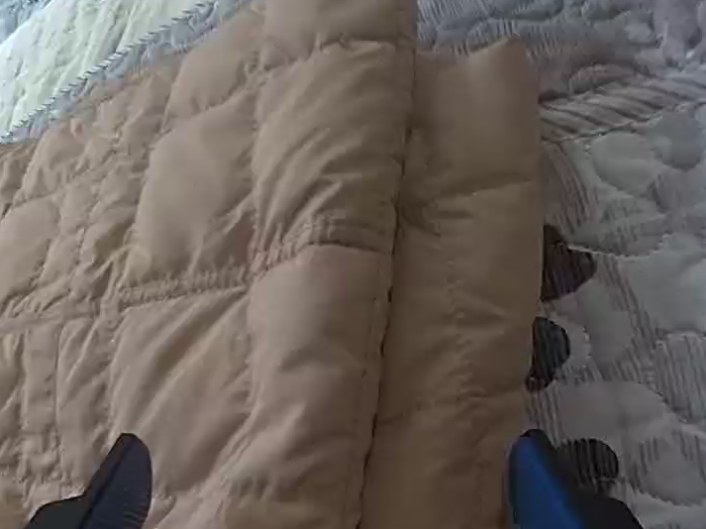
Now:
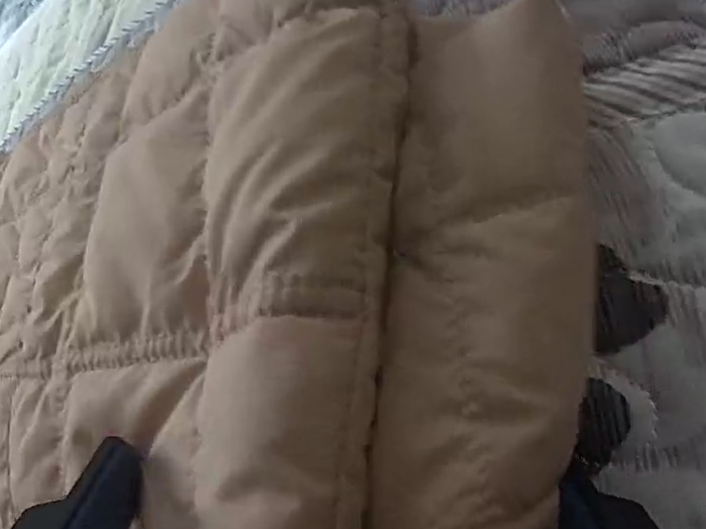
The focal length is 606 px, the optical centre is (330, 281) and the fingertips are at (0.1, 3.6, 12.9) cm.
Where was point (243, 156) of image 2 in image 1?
[293, 138]
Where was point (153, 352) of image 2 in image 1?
[200, 285]
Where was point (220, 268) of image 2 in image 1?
[268, 218]
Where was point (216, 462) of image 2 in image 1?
[277, 345]
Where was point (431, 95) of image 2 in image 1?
[429, 109]
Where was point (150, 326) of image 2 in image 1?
[198, 266]
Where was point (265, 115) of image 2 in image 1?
[312, 110]
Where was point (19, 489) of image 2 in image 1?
[63, 412]
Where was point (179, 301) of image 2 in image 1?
[226, 246]
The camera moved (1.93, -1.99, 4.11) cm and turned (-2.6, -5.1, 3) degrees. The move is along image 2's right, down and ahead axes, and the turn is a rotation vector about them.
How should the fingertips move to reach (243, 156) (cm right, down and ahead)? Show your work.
In image 1: (293, 138)
Lens distortion: small
Corrected for the turn = (293, 138) rotated by (2.6, 5.1, -3) degrees = (339, 110)
Shift in x = 339 - 243 = 96 px
Pixels from centre = 339 - 330 = 9 px
Depth = (focal length * move right - pixels from centre * move ahead) / shift = (606 * 1.93 - 9 * 4.11) / 96 = (1169.58 - 36.99) / 96 = 1132.59 / 96 = 11.8 cm
Right of the camera = (x - centre x) * depth / focal length = (243 - 330) * 11.8 / 606 = -1.7 cm
Down from the camera = (y - centre y) * depth / focal length = (156 - 281) * 11.8 / 606 = -2.4 cm
From the fingertips = (right, down, depth) - fingertips = (-1.7, -2.4, 11.8) - (0.1, 3.6, 12.9) = (-1.8, -6.0, -1.1) cm
Would closing now pinch that exact spot? no
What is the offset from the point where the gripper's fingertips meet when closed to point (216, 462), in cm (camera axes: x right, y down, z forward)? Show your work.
In image 1: (277, 345)
Lens distortion: small
Corrected for the turn = (277, 345) rotated by (2.6, 5.1, -3) degrees = (334, 318)
Shift in y = 318 - 462 = -144 px
Pixels from centre = 318 - 281 = 37 px
Depth = (focal length * move down - pixels from centre * move ahead) / shift = (606 * (-1.99) - 37 * 4.11) / (-144) = (-1205.94 - 152.07) / (-144) = -1358.01 / (-144) = 9.4 cm
Right of the camera ≈ -1.9 cm
Down from the camera ≈ 3.0 cm
From the fingertips = (right, down, depth) - fingertips = (-1.9, 3.0, 9.4) - (0.1, 3.6, 12.9) = (-2.0, -0.6, -3.5) cm
Would closing now pinch that exact spot? maybe
